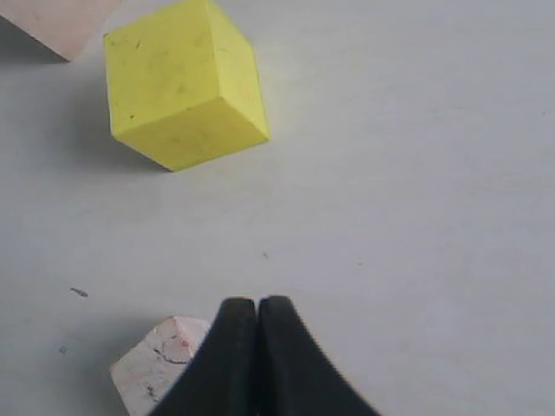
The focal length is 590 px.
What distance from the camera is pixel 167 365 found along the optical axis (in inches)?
10.55

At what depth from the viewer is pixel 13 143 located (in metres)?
0.392

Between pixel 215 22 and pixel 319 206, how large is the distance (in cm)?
10.5

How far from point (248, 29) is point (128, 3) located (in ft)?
0.311

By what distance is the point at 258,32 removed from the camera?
1.116 ft

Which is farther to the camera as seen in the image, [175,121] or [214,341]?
[175,121]

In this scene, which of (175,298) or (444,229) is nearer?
(444,229)

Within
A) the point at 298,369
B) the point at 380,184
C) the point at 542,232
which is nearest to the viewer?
the point at 298,369

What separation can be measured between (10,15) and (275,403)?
0.326 metres

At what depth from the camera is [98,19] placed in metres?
0.385

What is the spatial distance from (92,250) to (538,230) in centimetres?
23.6

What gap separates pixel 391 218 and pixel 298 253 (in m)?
0.049

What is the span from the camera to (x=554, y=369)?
0.823 ft

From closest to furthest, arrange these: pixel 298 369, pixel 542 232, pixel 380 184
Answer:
1. pixel 298 369
2. pixel 542 232
3. pixel 380 184

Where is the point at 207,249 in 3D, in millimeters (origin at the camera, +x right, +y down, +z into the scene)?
(-38, 22, 319)

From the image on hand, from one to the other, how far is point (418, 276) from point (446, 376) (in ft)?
0.143

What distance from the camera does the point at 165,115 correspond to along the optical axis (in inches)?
10.82

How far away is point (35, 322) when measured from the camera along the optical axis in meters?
0.350

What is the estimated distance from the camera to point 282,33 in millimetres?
334

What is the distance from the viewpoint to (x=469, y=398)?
0.259 metres

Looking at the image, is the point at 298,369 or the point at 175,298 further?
the point at 175,298

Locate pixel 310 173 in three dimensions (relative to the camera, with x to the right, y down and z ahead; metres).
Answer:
(0.017, -0.018, 0.308)

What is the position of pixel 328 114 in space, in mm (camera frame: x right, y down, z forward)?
(27, -49, 312)
